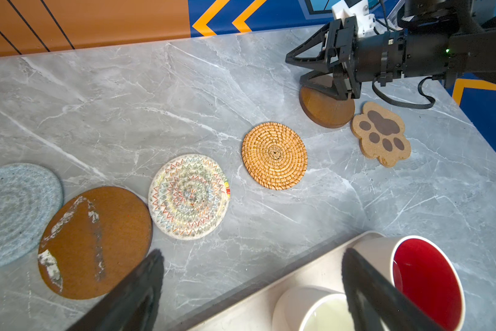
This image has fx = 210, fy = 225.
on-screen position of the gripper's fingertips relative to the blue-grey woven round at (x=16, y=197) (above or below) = below
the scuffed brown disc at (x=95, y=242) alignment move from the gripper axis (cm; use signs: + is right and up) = (-18, -11)
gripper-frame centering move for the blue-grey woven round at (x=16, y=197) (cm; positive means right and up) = (-27, -7)
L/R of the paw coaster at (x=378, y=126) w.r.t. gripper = right
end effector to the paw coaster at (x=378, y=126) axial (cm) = 30
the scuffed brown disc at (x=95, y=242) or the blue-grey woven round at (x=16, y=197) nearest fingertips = scuffed brown disc
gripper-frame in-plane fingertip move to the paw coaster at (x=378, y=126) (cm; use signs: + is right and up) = (24, -6)
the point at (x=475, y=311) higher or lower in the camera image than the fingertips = lower
